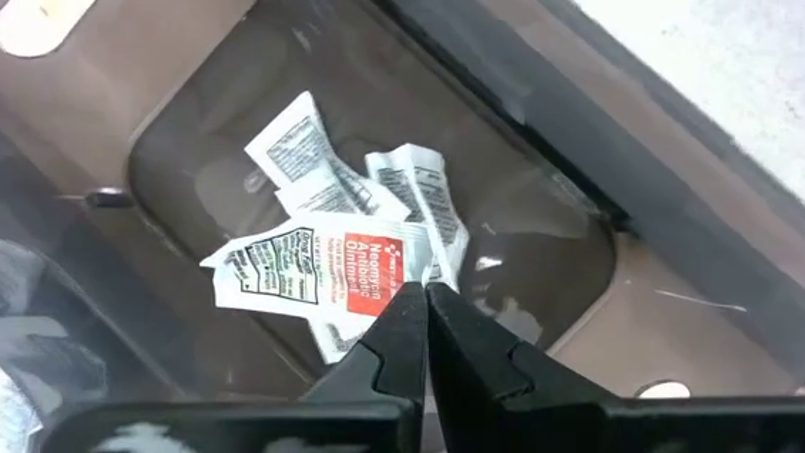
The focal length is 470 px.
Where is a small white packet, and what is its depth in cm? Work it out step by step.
Position in the image: (322, 271)
Endpoints: (307, 317), (324, 212)
Size in the image = sqrt((324 - 307)^2 + (317 - 212)^2) = 106 px
True size ≈ 3.9 cm
Depth = focal length * true size / size in the image = 470 * 3.9 / 106 = 17.3 cm
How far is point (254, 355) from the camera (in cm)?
18.5
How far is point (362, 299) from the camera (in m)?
0.160
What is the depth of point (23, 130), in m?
0.193
